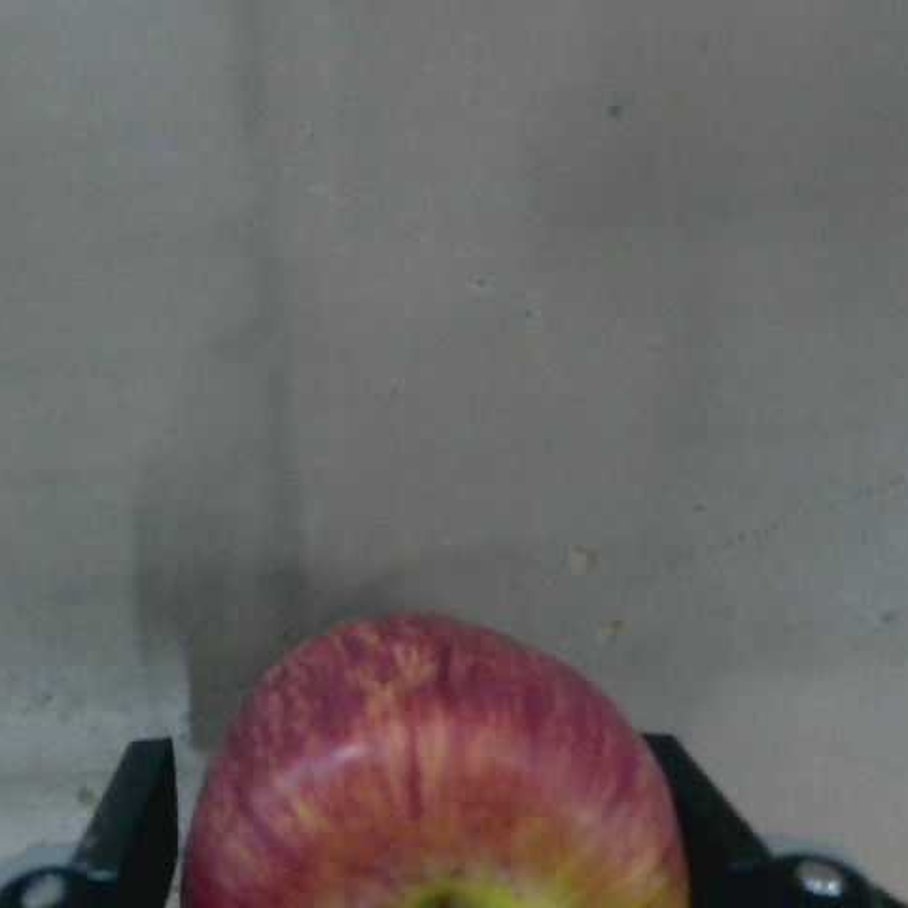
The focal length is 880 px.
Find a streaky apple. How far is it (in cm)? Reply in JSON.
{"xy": [419, 761], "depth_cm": 9.8}
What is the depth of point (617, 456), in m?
0.152
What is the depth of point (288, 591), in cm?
15.4
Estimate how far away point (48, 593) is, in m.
0.154
